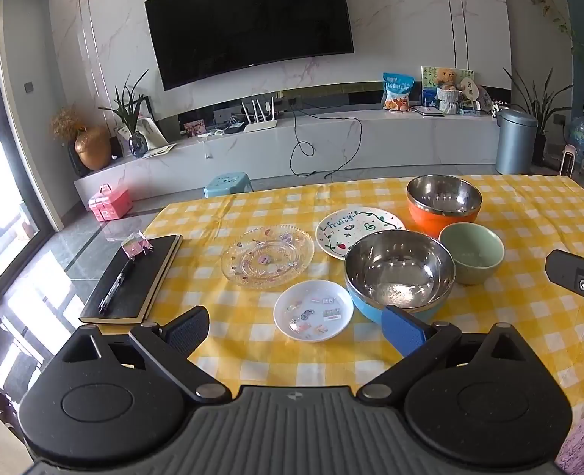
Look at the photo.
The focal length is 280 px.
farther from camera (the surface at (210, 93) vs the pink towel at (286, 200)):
no pink towel in this image
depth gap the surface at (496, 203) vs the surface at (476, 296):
0.15 metres
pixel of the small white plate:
(313, 310)
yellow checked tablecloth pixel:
(520, 298)
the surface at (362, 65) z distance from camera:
1.46 metres
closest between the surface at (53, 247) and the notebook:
the notebook
